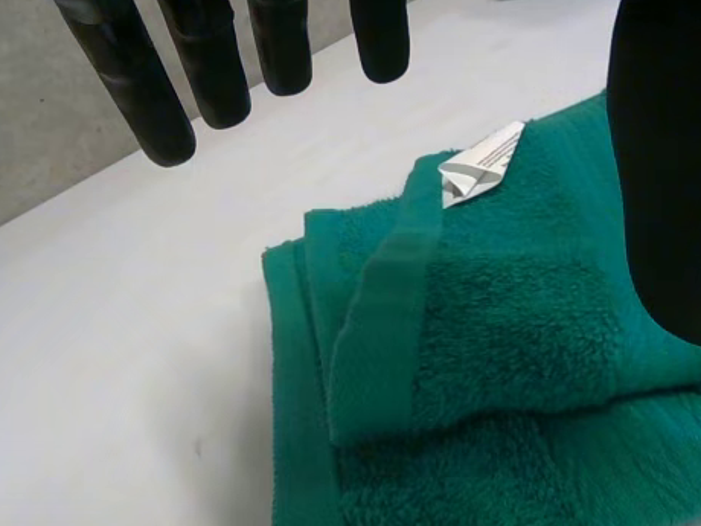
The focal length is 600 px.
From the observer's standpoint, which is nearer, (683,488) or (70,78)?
(683,488)

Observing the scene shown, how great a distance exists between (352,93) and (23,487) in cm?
38.9

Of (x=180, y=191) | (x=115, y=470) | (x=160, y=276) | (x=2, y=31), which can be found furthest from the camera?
(x=2, y=31)

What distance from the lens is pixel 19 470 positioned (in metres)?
0.242

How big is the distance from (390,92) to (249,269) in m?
0.227

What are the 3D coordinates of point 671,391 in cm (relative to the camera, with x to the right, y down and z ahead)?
(8.0, 3.2, 14.3)

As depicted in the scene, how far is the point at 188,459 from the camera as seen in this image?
0.210 metres

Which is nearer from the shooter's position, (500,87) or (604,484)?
(604,484)

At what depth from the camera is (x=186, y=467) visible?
20.7 centimetres

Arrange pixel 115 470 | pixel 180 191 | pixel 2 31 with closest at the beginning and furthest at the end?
pixel 115 470, pixel 180 191, pixel 2 31

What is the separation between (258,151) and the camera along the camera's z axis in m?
0.482

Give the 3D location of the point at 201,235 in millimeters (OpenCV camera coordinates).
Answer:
(-91, -17, 377)

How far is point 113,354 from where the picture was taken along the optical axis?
0.959 ft

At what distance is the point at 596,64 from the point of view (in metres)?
0.360

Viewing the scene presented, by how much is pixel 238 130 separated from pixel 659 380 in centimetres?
48.5

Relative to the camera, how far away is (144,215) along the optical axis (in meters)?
0.455

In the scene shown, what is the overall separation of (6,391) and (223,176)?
21.9 cm

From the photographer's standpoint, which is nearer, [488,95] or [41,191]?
[488,95]

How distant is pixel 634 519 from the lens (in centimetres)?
12.7

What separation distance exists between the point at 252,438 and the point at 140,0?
0.586 m

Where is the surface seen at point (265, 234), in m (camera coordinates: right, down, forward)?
(-0.047, -0.016, 0.341)

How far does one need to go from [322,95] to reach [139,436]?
1.297ft

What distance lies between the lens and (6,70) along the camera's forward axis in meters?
0.598
